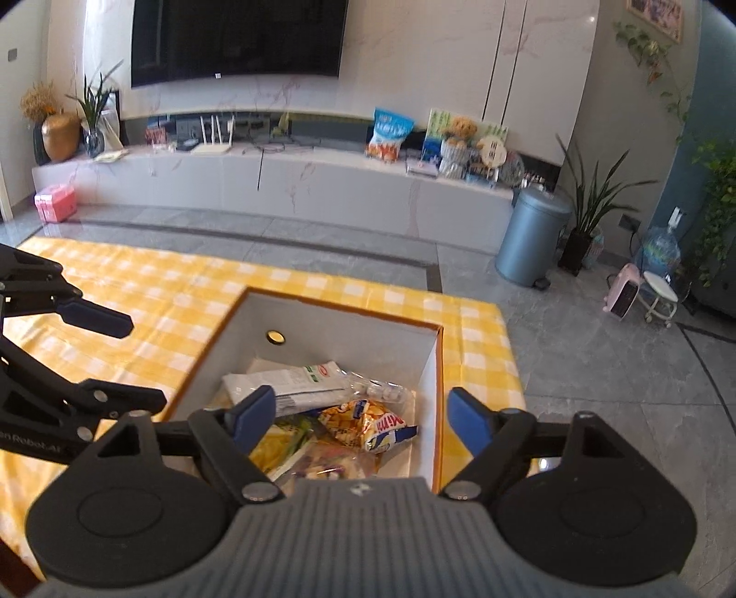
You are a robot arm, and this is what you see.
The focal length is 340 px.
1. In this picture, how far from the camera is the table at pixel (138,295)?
18.7 inches
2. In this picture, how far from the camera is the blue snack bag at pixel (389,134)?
56.5 inches
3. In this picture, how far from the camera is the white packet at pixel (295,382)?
13.3 inches
